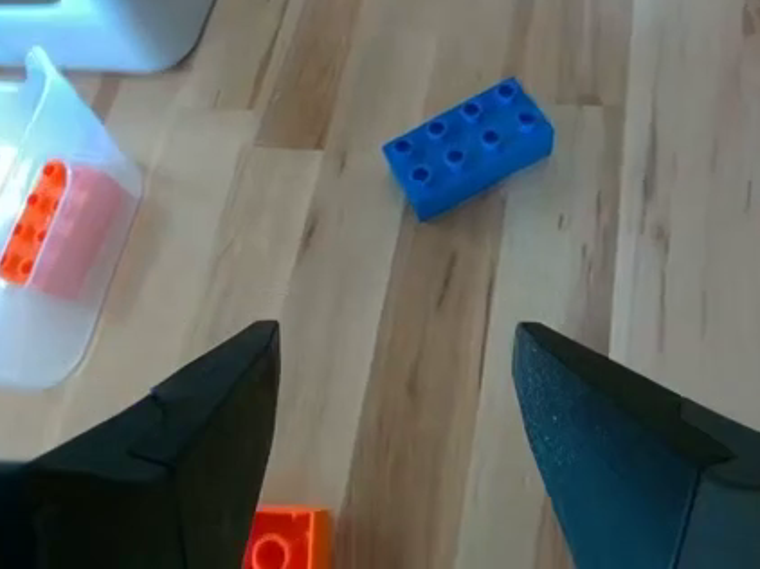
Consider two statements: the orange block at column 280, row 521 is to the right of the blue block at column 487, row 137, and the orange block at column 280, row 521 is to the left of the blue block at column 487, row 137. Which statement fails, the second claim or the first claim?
The first claim
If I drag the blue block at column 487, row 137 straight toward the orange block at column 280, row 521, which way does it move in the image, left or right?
Left
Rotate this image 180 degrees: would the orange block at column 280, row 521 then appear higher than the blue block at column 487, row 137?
Yes
